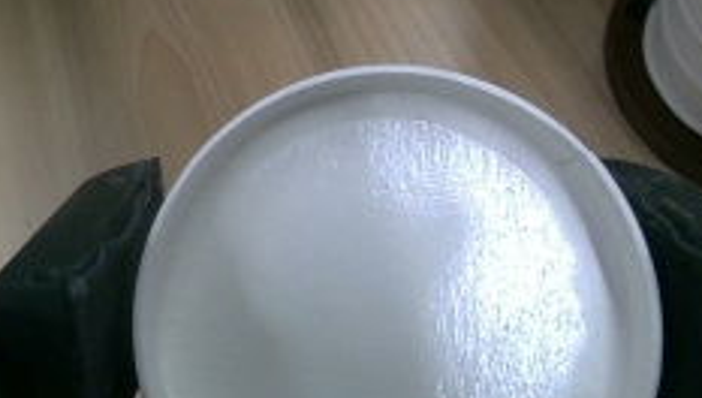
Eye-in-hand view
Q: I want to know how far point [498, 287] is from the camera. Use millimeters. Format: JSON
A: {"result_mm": 80}
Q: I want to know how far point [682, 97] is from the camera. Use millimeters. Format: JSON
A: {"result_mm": 195}
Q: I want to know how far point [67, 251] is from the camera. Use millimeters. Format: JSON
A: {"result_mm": 71}
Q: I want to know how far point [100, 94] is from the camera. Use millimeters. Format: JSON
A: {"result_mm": 246}
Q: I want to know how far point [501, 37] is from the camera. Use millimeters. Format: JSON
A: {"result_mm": 233}
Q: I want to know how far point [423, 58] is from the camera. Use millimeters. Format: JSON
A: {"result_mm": 234}
